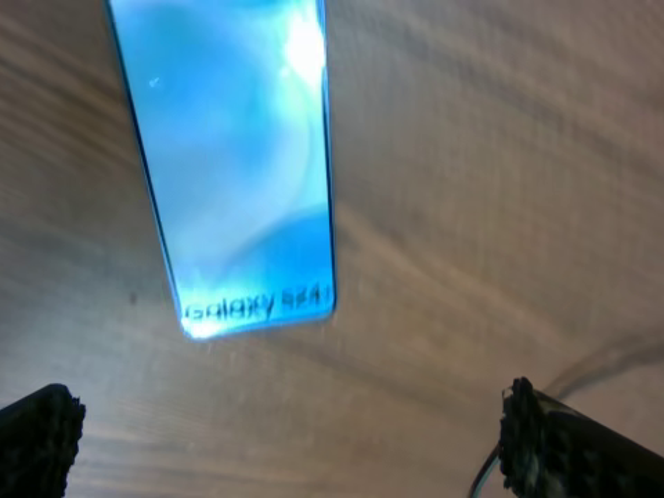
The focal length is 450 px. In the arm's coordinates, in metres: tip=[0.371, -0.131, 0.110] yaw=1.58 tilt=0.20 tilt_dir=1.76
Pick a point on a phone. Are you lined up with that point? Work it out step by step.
Phone: at (224, 60)
Where the gripper would land: (242, 225)
Error right in the picture ≈ -0.004 m
Error up in the picture ≈ 0.066 m
Picture right, in the arm's axes = (cos(yaw), sin(yaw)) = (cos(1.58), sin(1.58)) = (-0.009, 1.000)
Picture up, in the arm's axes = (-sin(yaw), cos(yaw)) = (-1.000, -0.009)
Move = error right * picture right + error up * picture up = -0.004 * (-0.009, 1.000) + 0.066 * (-1.000, -0.009) = (-0.066, -0.005) m
Target = tip + move = (0.371, -0.131) + (-0.066, -0.005) = (0.305, -0.136) m
Length of the move = sqrt((-0.066)^2 + (-0.005)^2) = 0.066 m
Lined up (within 0.02 m)? 0.066 >= 0.02, so no
